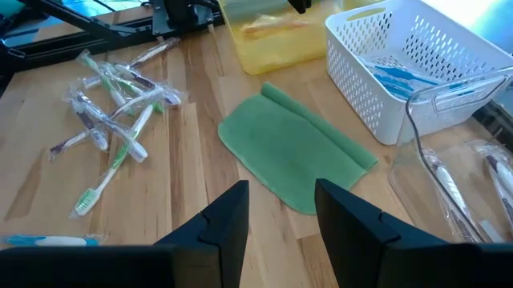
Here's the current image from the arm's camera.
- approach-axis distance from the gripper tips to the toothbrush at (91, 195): 181 millimetres
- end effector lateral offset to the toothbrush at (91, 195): left 222 millimetres
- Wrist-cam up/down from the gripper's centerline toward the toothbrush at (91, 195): down
